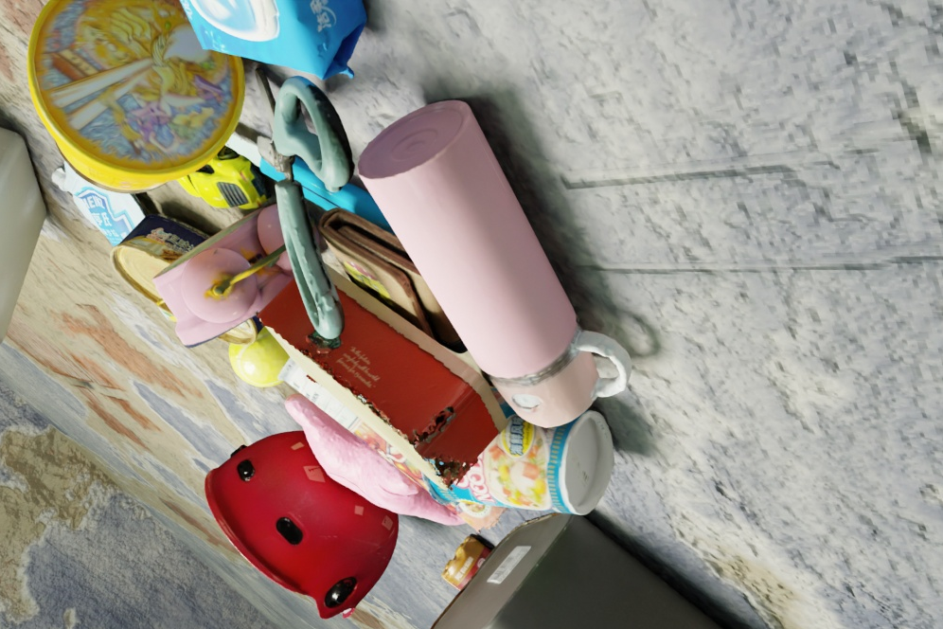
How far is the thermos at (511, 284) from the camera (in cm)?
48.1
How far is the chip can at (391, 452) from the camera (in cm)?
72.9
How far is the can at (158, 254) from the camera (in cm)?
76.5
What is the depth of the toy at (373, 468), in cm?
84.2
